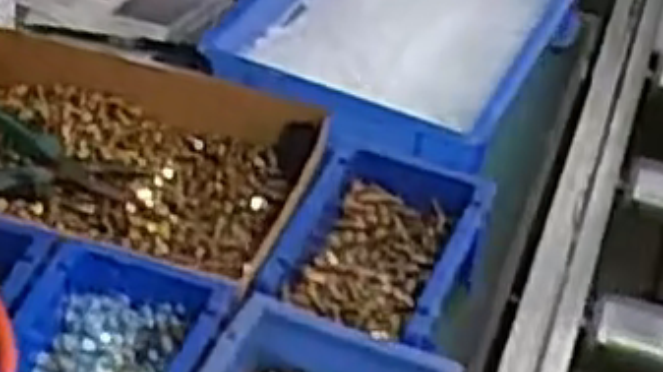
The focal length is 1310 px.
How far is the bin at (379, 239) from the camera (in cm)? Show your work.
Opposite edges: (267, 258), (478, 318)
Real span ≈ 13.1 cm
Apparent span = √((478 - 267)² + (318 - 258)²) = 219 px
Depth = focal length × real span / apparent span = 1310 × 13.1 / 219 = 78.4 cm
